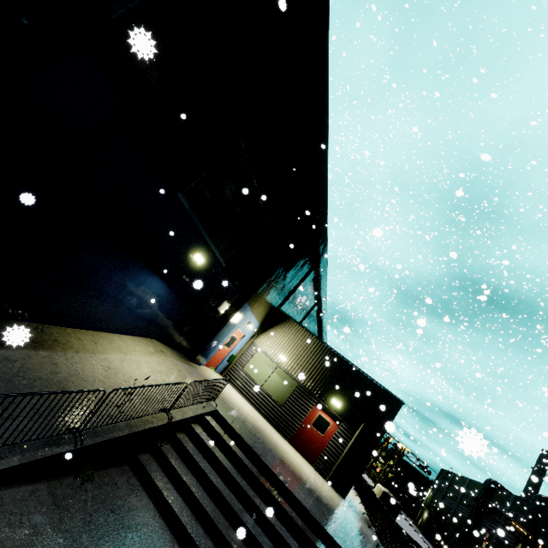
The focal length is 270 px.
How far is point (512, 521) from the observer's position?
30.1m

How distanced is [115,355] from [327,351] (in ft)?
35.7

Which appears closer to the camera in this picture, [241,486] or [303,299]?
[241,486]

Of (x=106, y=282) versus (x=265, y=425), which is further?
(x=265, y=425)

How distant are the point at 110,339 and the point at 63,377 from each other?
99.2 inches

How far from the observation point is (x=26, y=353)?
5.40m

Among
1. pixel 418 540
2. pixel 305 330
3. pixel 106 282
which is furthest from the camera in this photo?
pixel 418 540

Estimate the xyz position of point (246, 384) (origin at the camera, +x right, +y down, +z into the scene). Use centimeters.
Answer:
(-153, 610, 1506)

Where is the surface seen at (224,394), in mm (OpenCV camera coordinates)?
(-2068, 5053, 11508)

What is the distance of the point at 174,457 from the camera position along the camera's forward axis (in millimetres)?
6410

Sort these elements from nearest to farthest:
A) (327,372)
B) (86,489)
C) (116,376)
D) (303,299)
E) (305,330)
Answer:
1. (86,489)
2. (116,376)
3. (327,372)
4. (305,330)
5. (303,299)

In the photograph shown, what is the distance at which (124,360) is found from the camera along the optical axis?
7.44 metres

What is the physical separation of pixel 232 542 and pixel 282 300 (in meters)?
12.2

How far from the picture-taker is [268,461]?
309 inches

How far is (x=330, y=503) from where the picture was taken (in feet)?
31.3

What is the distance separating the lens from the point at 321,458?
1291 cm

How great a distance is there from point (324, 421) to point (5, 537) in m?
12.7

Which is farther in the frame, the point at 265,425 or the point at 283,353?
the point at 283,353

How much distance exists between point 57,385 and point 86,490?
1892 millimetres

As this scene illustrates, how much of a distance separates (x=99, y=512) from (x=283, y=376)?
11.4 metres

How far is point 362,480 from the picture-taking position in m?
17.6

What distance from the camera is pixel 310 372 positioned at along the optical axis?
1484 centimetres

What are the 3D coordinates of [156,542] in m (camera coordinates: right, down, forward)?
(-2.02, 4.60, 4.70)
